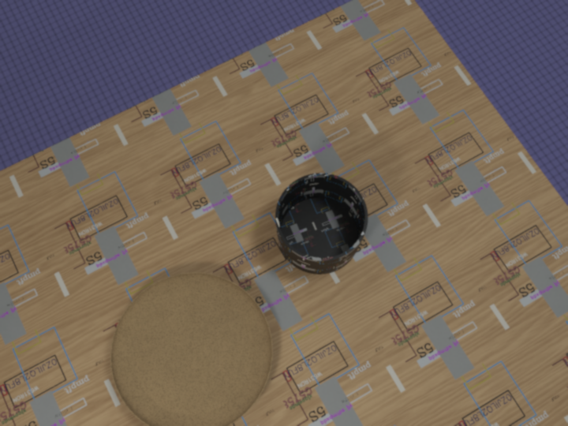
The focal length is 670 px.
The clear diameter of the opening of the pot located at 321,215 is 0.14 meters.
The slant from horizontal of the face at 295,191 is 89 deg.
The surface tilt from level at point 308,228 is 0 deg.
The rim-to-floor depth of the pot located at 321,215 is 0.10 meters.
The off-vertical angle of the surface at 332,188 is 2 deg.
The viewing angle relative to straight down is 19 deg.
